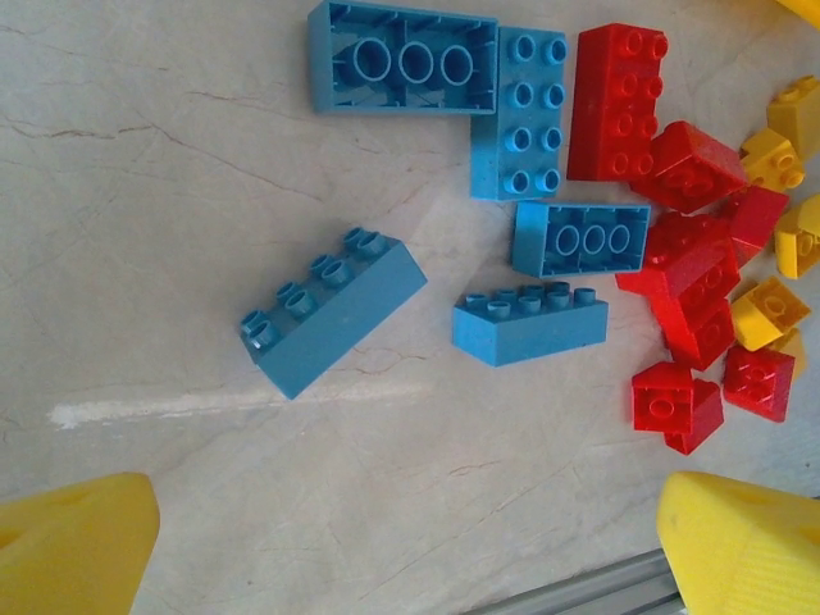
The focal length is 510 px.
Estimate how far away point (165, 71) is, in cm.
15.5
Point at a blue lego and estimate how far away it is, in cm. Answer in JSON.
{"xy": [320, 317], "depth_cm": 16.5}
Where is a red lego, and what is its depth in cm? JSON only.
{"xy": [619, 86], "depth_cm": 20.8}
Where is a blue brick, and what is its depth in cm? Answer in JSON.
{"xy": [516, 141], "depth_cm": 19.7}
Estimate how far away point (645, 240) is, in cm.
23.7
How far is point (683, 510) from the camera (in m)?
0.085
